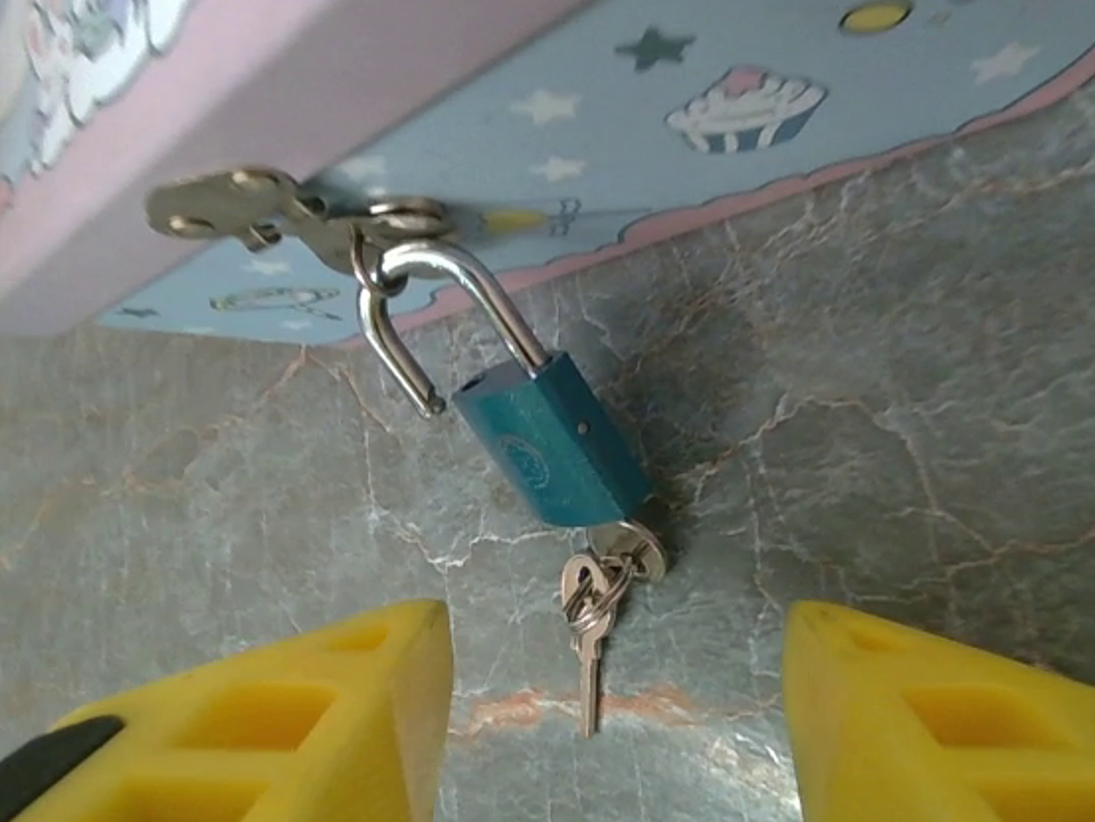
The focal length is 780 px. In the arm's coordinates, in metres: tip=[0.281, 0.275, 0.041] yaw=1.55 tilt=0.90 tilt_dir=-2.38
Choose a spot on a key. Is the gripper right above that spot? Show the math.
Key: at (652, 547)
Where the gripper would land: (737, 605)
Gap right in the image ≈ -0.014 m
Gap up in the image ≈ 0.007 m
Image right, in the arm's axes = (cos(yaw), sin(yaw)) = (cos(1.55), sin(1.55)) = (0.021, 1.000)
Image up, in the arm's axes = (-sin(yaw), cos(yaw)) = (-1.000, 0.021)
Move = gap right × image right + gap up × image up = -0.014 × (0.021, 1.000) + 0.007 × (-1.000, 0.021) = (-0.007, -0.014) m
Goal = tip + move = (0.281, 0.275) + (-0.007, -0.014) = (0.274, 0.261) m
Distance to move = √((-0.007)² + (-0.014)²) = 0.016 m
Lined up (within 0.02 m)? 0.016 < 0.02, so yes
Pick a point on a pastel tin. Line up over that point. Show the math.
Pastel tin: at (569, 56)
Where the gripper would land: (737, 605)
Gap right in the image ≈ 0.017 m, after correcting for the viewing angle (in raw pixels, the point is left of the landing spot)
Gap up in the image ≈ 0.057 m
Image right, in the arm's axes = (cos(yaw), sin(yaw)) = (cos(1.55), sin(1.55)) = (0.021, 1.000)
Image up, in the arm's axes = (-sin(yaw), cos(yaw)) = (-1.000, 0.021)
Move = gap right × image right + gap up × image up = 0.017 × (0.021, 1.000) + 0.057 × (-1.000, 0.021) = (-0.057, 0.018) m
Goal = tip + move = (0.281, 0.275) + (-0.057, 0.018) = (0.224, 0.293) m
Distance to move = √((-0.057)² + 0.018²) = 0.060 m
Lined up already (within 0.02 m)? 0.060 ≥ 0.02, so no
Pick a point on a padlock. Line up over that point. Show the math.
Padlock: at (551, 446)
Where the gripper would land: (737, 605)
Gap right in the image ≈ -0.017 m
Gap up in the image ≈ 0.023 m
Image right, in the arm's axes = (cos(yaw), sin(yaw)) = (cos(1.55), sin(1.55)) = (0.021, 1.000)
Image up, in the arm's axes = (-sin(yaw), cos(yaw)) = (-1.000, 0.021)
Move = gap right × image right + gap up × image up = -0.017 × (0.021, 1.000) + 0.023 × (-1.000, 0.021) = (-0.023, -0.017) m
Goal = tip + move = (0.281, 0.275) + (-0.023, -0.017) = (0.258, 0.258) m
Distance to move = √((-0.023)² + (-0.017)²) = 0.029 m
Lined up already (within 0.02 m)? 0.029 ≥ 0.02, so no
